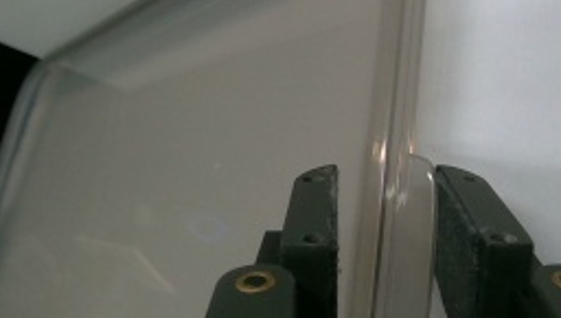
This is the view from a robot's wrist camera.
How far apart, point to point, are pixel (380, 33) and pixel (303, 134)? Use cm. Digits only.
3.6
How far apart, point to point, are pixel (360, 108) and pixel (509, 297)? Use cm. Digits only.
6.6
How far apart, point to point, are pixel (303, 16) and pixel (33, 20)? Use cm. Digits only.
20.4
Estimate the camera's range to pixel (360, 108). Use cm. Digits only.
12.1
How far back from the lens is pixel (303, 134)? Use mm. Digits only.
140
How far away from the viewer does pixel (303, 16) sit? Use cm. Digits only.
16.5
